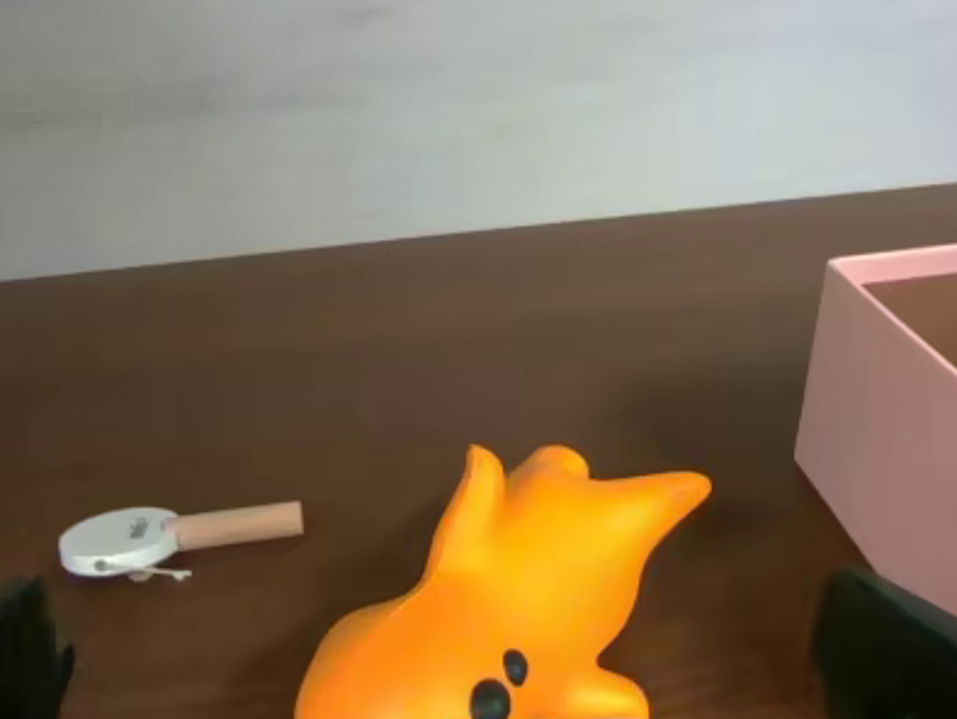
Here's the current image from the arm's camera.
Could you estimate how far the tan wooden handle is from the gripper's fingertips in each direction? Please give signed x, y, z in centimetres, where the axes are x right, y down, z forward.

(-8.1, 4.8, 24.5)

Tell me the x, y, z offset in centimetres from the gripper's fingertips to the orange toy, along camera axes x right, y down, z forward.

(0.2, 5.6, 11.8)

